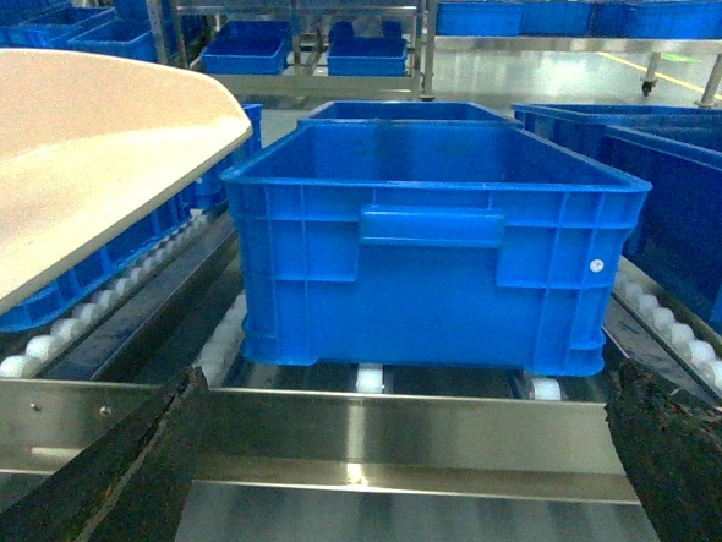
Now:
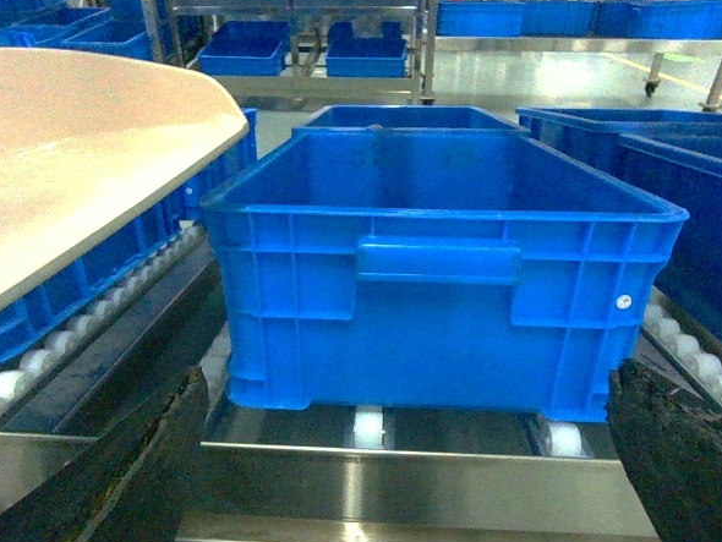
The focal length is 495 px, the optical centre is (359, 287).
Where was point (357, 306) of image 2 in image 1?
[360, 269]
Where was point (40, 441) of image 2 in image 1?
[79, 387]
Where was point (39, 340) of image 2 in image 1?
[67, 310]
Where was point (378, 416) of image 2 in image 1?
[379, 373]
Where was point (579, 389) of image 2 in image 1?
[558, 346]
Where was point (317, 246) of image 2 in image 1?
[325, 214]
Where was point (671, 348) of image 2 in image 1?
[648, 320]
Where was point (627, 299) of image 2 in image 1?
[599, 263]
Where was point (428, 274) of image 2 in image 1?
[423, 238]
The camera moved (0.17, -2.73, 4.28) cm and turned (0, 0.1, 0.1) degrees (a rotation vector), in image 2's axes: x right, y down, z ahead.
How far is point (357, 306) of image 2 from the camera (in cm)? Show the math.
In image 1: (360, 269)
Lens distortion: small
With the camera's turn undone = (360, 269) rotated by (0, -0.1, -0.1) degrees = (359, 269)
Parallax in y = 269 - 306 = -37 px
Pixels from centre = 269 - 287 = -18 px
Depth = (focal length * move down - pixels from centre * move ahead) / parallax = (495 * (-2.73) - (-18) * 4.28) / (-37) = (-1351.35 - (-77.04)) / (-37) = -1274.31 / (-37) = 34.4 cm
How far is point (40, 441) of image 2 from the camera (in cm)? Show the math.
In image 1: (79, 387)
Lens distortion: small
With the camera's turn undone = (79, 387) rotated by (0, -0.1, -0.1) degrees = (78, 388)
Parallax in y = 388 - 441 = -53 px
Pixels from centre = 388 - 287 = 101 px
Depth = (focal length * move down - pixels from centre * move ahead) / parallax = (495 * (-2.73) - 101 * 4.28) / (-53) = (-1351.35 - 432.28) / (-53) = -1783.63 / (-53) = 33.7 cm
